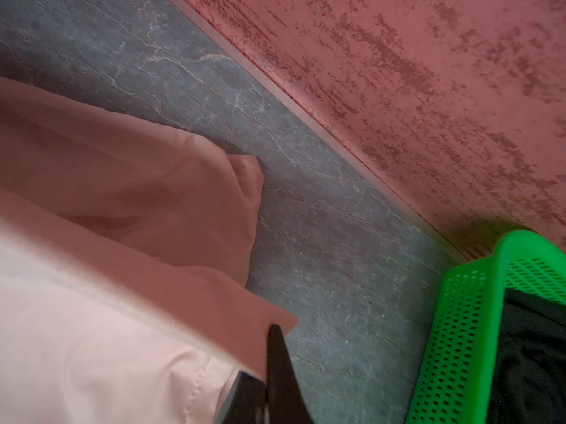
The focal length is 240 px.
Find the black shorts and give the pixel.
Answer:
(551,359)

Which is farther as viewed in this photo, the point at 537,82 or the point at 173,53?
the point at 173,53

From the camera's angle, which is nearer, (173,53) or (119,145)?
(119,145)

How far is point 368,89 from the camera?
0.308 metres

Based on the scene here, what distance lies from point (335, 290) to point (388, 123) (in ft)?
0.709

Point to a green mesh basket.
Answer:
(459, 330)

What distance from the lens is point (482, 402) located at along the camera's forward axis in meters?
0.219

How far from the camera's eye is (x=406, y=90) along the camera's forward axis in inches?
11.26

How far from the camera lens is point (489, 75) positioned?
0.239m

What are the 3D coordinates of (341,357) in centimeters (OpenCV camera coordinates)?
(6.6, 15.9, 29.1)

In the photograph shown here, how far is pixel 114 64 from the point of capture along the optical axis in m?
0.276

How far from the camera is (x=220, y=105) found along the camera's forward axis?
31.5 centimetres

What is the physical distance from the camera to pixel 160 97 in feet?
0.942

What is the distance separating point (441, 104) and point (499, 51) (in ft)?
0.198

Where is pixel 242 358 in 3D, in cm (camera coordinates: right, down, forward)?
(-1.3, 4.4, 7.7)

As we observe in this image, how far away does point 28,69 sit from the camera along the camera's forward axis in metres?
0.238

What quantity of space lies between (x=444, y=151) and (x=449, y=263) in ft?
0.561

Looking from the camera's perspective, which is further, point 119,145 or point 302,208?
point 302,208

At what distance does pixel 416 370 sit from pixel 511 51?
0.335 meters
